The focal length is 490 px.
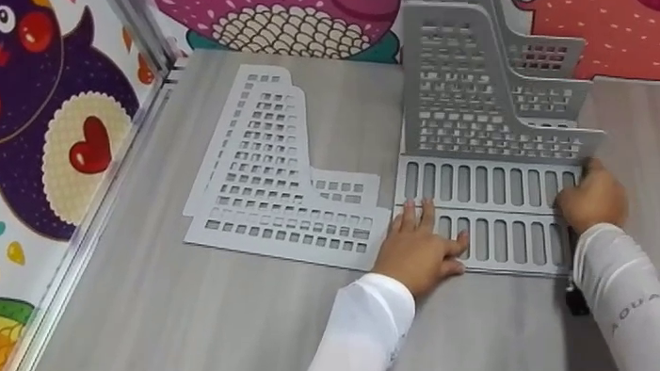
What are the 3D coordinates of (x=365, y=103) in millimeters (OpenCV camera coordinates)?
(56, -126, 749)

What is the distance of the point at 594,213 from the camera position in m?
0.53

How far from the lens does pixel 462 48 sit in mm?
489

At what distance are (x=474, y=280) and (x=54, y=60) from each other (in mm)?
598

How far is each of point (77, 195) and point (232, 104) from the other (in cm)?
24.6

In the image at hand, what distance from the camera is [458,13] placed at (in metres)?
0.45

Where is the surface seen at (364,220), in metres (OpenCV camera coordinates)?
(0.047, 0.045, 0.642)

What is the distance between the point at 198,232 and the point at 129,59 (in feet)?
1.11

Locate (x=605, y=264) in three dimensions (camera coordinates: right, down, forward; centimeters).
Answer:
(27.6, 8.0, 46.1)

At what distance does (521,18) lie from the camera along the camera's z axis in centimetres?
65.0

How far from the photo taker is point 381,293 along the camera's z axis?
47.2 cm

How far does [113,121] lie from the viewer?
0.81 meters

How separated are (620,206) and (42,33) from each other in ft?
2.43

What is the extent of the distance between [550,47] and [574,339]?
407 mm

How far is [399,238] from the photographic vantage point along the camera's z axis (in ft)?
1.82

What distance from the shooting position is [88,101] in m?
0.75

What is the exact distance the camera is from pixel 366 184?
2.202 ft
